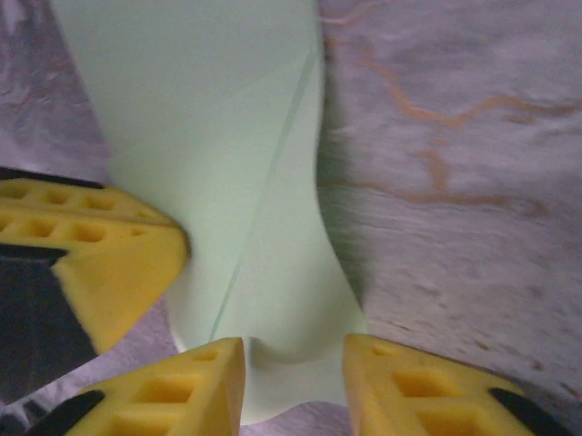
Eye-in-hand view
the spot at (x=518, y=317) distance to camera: 66 mm
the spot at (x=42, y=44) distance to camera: 147 mm
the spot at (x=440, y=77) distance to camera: 62 mm
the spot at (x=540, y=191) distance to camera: 58 mm
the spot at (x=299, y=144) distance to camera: 84 mm
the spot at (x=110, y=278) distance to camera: 100 mm
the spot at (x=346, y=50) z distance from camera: 71 mm
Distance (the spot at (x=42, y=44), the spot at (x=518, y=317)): 191 mm
